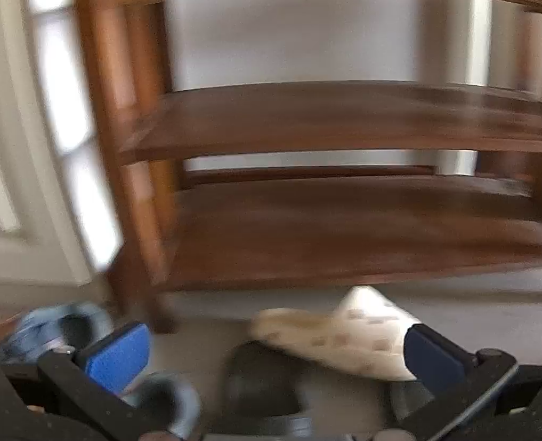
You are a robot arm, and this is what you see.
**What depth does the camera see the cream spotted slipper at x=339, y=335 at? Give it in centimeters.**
Maybe 41.6 cm.

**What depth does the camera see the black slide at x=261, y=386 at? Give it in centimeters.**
Maybe 41.3 cm.

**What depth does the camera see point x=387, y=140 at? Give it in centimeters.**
Maybe 39.0 cm.

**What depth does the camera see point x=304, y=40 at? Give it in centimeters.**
Maybe 66.6 cm.

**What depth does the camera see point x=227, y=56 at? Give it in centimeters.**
Maybe 68.2 cm.

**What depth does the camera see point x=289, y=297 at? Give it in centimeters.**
Maybe 57.9 cm.

